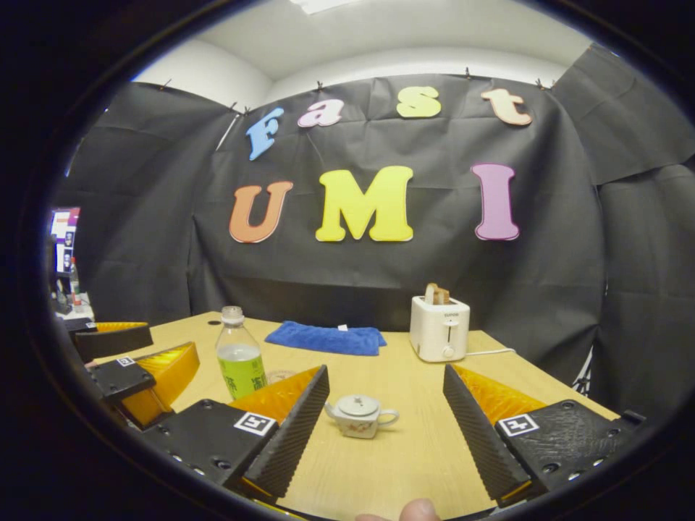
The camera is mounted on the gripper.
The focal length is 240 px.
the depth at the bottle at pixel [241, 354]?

~235 mm

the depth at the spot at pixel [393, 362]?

~548 mm

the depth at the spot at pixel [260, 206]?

~1084 mm

